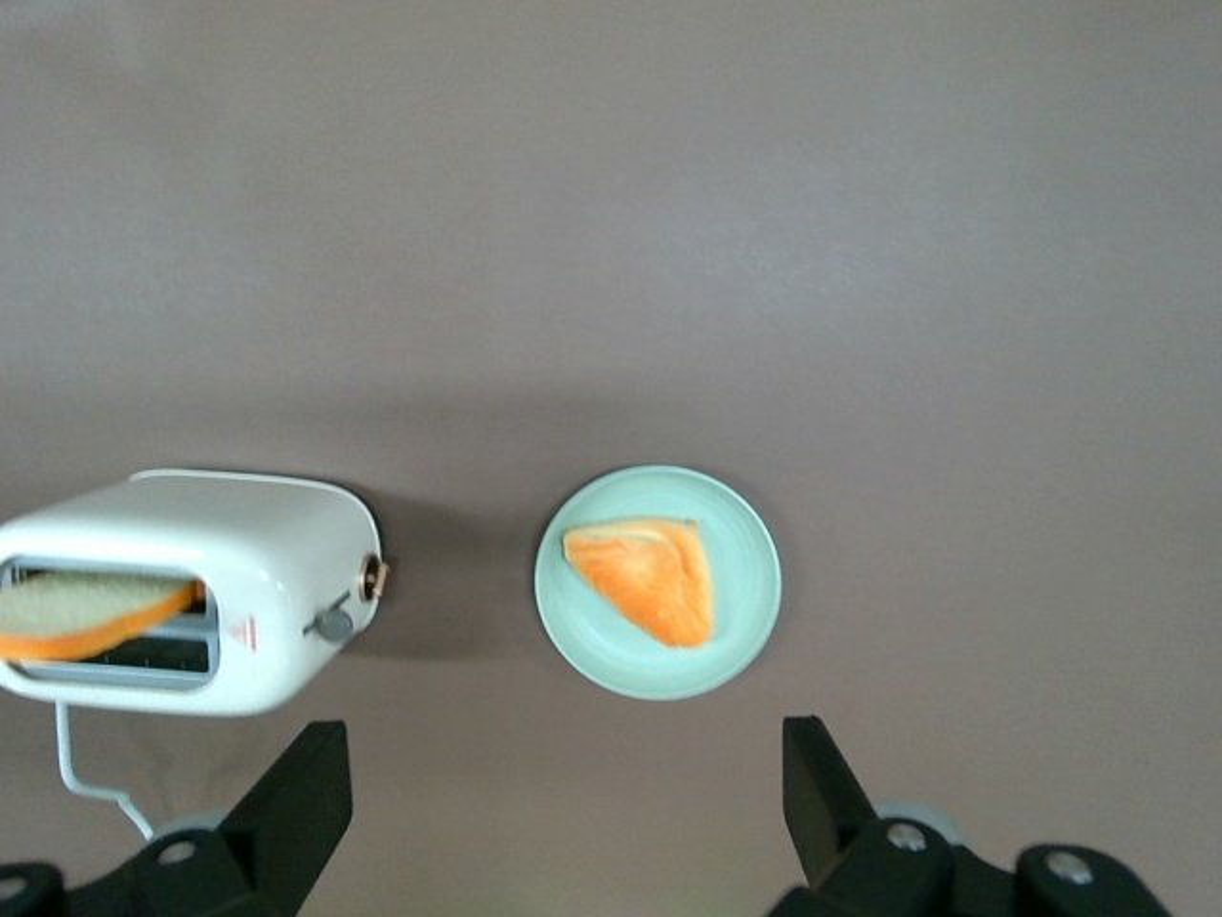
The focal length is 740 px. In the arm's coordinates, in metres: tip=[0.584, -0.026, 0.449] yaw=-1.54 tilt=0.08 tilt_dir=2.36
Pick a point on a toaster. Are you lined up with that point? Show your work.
Toaster: pixel (281, 553)
Going straight down, the gripper lands at: (642, 422)
Gap right in the picture ≈ -0.238 m
Gap up in the picture ≈ -0.066 m
Picture right, in the arm's axes = (cos(yaw), sin(yaw)) = (cos(-1.54), sin(-1.54)) = (0.031, -1.000)
Picture up, in the arm's axes = (-sin(yaw), cos(yaw)) = (1.000, 0.031)
Move = gap right × picture right + gap up × picture up = -0.238 × (0.031, -1.000) + (-0.066) × (1.000, 0.031) = (-0.073, 0.236) m
Target = tip + move = (0.584, -0.026) + (-0.073, 0.236) = (0.511, 0.210) m
Distance to move = √((-0.073)² + 0.236²) = 0.247 m
Lined up (within 0.02 m)? 0.247 ≥ 0.02, so no
